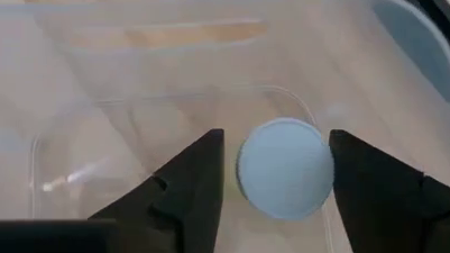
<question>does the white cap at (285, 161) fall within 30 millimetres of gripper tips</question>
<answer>yes</answer>
